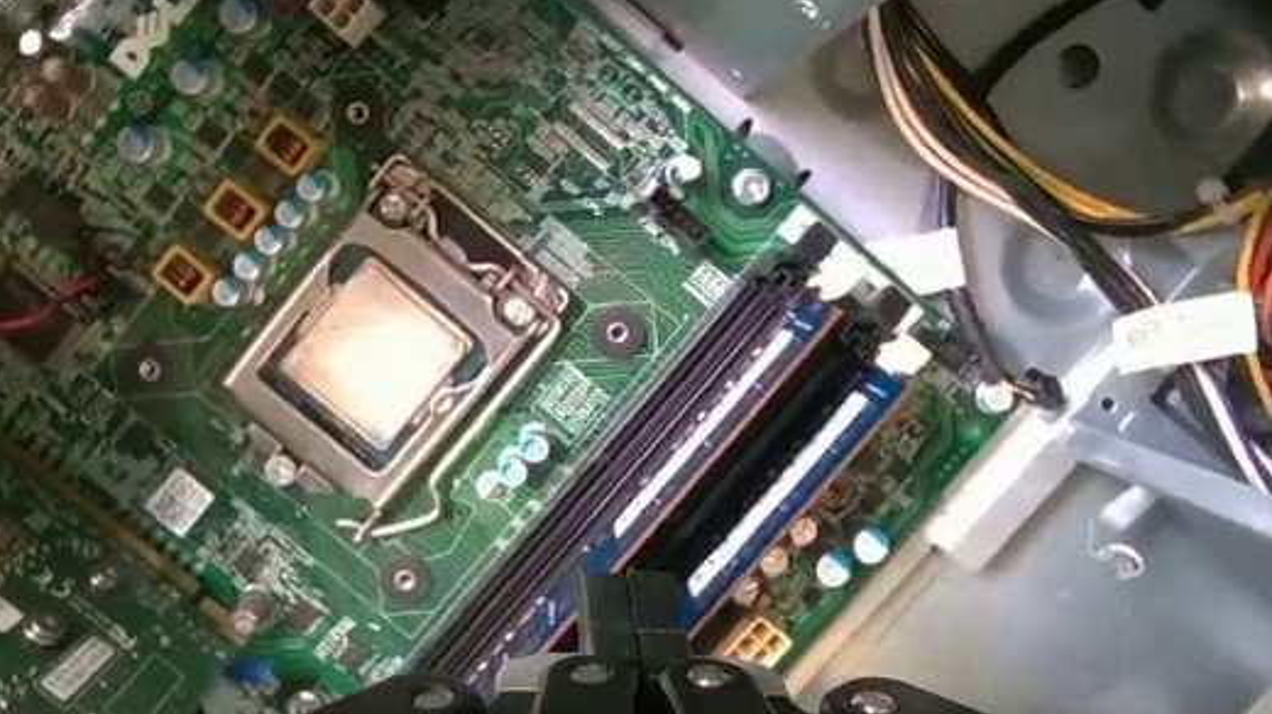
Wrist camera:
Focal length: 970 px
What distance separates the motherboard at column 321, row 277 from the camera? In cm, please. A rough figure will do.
I'd estimate 21 cm.
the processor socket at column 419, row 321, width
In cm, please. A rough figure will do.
My estimate is 7 cm.
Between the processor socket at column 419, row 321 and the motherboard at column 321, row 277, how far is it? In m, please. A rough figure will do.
Around 0.02 m, point to point.
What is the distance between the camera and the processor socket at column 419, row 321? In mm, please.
211 mm or so.
